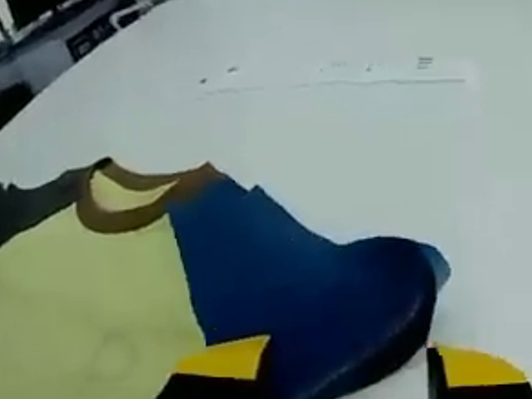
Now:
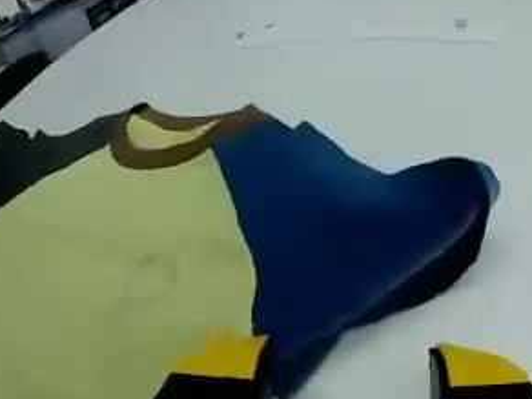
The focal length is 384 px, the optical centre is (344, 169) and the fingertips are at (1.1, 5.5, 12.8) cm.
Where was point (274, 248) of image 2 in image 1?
[227, 323]
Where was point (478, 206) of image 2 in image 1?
[423, 293]
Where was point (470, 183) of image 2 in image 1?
[416, 266]
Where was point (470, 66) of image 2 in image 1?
[435, 110]
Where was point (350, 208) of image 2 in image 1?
[301, 282]
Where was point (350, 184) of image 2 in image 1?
[301, 256]
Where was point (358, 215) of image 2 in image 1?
[309, 290]
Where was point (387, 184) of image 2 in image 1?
[337, 257]
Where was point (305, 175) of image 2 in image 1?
[258, 243]
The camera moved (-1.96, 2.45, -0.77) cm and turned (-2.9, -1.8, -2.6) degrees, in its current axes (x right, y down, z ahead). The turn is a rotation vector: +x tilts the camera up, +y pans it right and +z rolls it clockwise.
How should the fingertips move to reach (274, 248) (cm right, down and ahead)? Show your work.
Same point in image 1: (227, 323)
Lens distortion: too large to triangulate
Depth ≈ 16.5 cm
Right of the camera = (x − centre x) × depth / focal length = (274 − 344) × 16.5 / 384 = -3.0 cm
Down from the camera = (y − centre y) × depth / focal length = (248 − 169) × 16.5 / 384 = 3.4 cm
From the fingertips = (right, down, depth) − fingertips = (-3.0, 3.4, 16.5) − (1.1, 5.5, 12.8) = (-4.1, -2.1, 3.7) cm
Is that point where the fingertips would close? no
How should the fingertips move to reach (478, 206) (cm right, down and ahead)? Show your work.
Same point in image 1: (423, 293)
Lens distortion: small
With the camera's turn undone = (423, 293) rotated by (2.9, 1.8, 2.6) degrees = (429, 276)
Shift in y = 276 − 206 = 70 px
Pixels from centre = 276 − 169 = 107 px
Depth = (focal length × move down − pixels from centre × move ahead) / shift = (384 × 2.45 − 107 × (-0.77)) / 70 = (940.8 − (-82.39)) / 70 = 1023.19 / 70 = 14.6 cm
Right of the camera ≈ 5.3 cm
Down from the camera ≈ 1.5 cm
From the fingertips = (right, down, depth) − fingertips = (5.3, 1.5, 14.6) − (1.1, 5.5, 12.8) = (4.2, -4.0, 1.8) cm
Is that point where the fingertips would close? no
